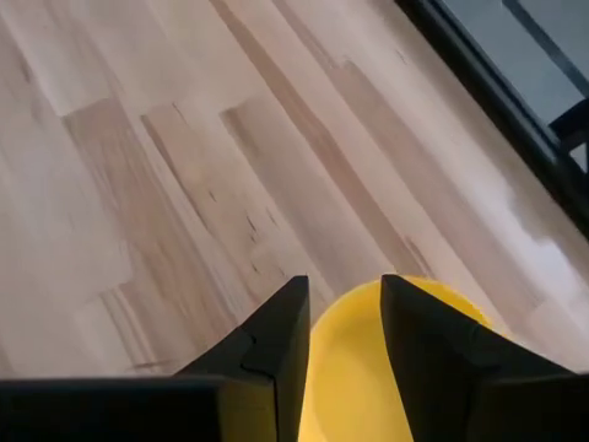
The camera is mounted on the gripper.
When you look at this photo, can you tell me which of the two, point (x=361, y=48) or point (x=141, y=345), is positioned farther away from the camera that took it?
=> Given point (x=361, y=48) and point (x=141, y=345), the farther one from the lens is point (x=361, y=48).
Estimate the distance from the camera to point (x=392, y=224). Give it in inches. No need to be exact.
=> The camera sees point (x=392, y=224) at a depth of 11 inches.
depth from camera for point (x=196, y=195)
Give it in inches. No need to be exact.
=> Point (x=196, y=195) has a depth from the camera of 10 inches.
